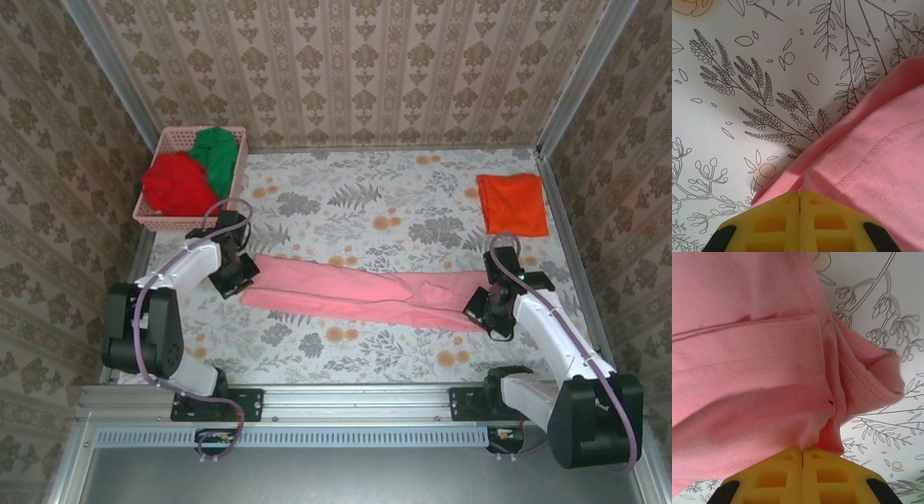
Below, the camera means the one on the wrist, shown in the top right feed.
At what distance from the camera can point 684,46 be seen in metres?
0.099

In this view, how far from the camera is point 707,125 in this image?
114 millimetres

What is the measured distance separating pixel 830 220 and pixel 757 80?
0.075 m

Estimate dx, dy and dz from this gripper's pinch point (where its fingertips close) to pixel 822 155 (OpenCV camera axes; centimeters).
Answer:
(1.3, -1.8, 2.4)

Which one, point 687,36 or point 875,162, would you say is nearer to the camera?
point 687,36

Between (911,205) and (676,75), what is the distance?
0.522 ft

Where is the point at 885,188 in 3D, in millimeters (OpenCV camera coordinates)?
(54, 39, 126)

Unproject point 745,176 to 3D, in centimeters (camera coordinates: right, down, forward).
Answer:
(-3.3, 3.2, 12.7)

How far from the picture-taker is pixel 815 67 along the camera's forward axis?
4.22 inches

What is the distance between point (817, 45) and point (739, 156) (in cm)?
7.6

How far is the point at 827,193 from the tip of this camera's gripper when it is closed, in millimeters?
34

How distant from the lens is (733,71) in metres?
0.105

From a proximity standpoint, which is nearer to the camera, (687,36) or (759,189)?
(687,36)

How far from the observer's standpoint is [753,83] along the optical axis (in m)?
0.108

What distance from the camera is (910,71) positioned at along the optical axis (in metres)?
0.106

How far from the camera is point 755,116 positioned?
0.114m

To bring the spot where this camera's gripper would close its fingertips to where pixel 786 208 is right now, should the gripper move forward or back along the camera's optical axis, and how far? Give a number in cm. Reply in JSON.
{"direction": "back", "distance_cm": 1.9}

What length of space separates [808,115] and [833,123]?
0.051 feet

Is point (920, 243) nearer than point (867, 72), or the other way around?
point (867, 72)

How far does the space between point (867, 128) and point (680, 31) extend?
0.106m

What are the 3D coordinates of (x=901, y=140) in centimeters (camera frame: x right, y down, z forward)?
(5.9, 0.8, 11.6)

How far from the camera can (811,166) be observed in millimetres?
119

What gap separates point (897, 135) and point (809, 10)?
8.1 centimetres

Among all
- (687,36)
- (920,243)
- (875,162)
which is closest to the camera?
(687,36)

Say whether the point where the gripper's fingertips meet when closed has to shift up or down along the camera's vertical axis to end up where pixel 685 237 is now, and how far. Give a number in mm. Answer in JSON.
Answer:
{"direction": "down", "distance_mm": 43}

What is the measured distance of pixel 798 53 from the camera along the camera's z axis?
0.342 feet

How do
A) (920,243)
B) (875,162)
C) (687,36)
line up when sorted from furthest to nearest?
1. (920,243)
2. (875,162)
3. (687,36)
